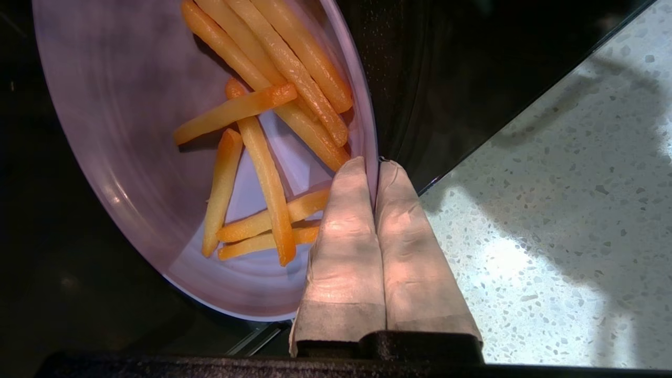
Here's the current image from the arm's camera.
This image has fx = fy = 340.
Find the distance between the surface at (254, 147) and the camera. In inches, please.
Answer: About 6.8 inches.
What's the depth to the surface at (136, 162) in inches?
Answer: About 8.2 inches.
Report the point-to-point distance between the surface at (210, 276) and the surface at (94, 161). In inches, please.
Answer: About 3.8 inches.
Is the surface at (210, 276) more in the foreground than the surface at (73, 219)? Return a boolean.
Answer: True
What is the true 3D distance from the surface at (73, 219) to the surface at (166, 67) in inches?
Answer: About 6.0 inches.
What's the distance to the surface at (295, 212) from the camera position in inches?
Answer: About 6.6 inches.
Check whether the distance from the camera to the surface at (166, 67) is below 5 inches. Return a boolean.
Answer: False
